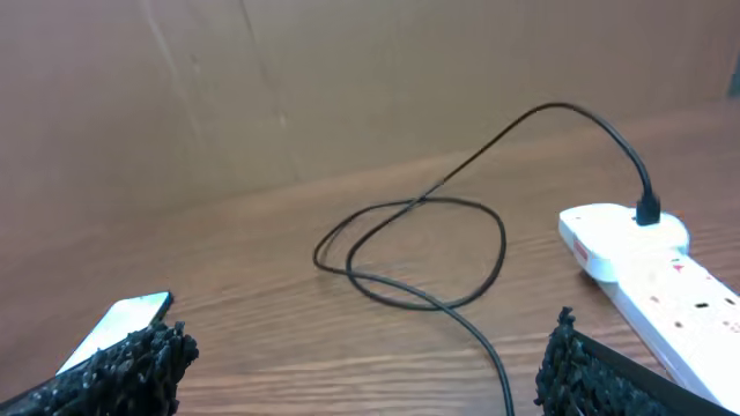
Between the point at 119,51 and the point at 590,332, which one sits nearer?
the point at 590,332

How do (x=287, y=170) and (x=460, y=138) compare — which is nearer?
(x=460, y=138)

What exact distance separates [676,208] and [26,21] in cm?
86.9

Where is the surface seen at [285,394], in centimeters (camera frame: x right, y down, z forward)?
(-6.3, 14.5, 28.7)

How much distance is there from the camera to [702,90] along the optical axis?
1.814 feet

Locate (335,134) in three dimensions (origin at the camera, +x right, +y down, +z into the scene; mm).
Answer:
(-50, -115, 606)

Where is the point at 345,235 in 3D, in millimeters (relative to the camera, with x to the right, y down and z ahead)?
(-27, 36, 465)

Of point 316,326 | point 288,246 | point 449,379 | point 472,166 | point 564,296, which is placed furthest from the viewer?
point 472,166

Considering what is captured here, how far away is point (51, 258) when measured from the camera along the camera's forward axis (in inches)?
24.13

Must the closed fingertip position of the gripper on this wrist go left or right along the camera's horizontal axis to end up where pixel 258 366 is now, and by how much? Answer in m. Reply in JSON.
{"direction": "left", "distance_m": 0.091}

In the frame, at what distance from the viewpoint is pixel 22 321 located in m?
0.46

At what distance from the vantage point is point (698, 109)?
53.9 centimetres

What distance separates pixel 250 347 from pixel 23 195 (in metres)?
0.64

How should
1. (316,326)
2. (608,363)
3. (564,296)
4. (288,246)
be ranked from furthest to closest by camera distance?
(288,246), (316,326), (564,296), (608,363)

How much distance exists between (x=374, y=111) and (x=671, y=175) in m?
0.39

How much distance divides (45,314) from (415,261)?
46.7cm

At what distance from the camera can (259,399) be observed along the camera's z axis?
0.950ft

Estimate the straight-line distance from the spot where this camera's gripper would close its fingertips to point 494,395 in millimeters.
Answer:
199

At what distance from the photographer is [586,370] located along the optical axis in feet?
0.26

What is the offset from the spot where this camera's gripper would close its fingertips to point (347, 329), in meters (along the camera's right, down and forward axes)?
(-0.017, 0.074, 0.235)

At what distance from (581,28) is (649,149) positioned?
0.19m

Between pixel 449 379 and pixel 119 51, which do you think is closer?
pixel 449 379

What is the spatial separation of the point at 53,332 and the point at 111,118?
0.35m

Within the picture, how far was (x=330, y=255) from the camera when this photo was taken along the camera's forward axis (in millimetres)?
434

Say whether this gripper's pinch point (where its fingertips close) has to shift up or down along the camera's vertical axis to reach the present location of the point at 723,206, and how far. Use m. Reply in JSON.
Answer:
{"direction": "up", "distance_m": 0.035}

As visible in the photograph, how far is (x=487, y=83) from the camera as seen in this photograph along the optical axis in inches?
22.04

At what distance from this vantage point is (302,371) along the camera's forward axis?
0.30 metres
